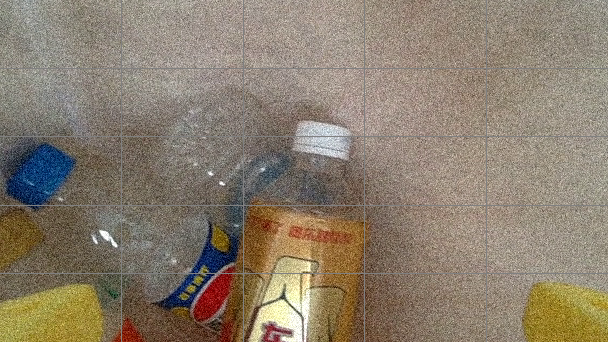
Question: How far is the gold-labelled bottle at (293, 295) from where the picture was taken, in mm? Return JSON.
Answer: {"result_mm": 190}

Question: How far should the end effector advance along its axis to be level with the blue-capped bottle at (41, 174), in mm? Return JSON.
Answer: {"result_mm": 108}

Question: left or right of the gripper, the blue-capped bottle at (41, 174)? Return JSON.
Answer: {"result": "left"}

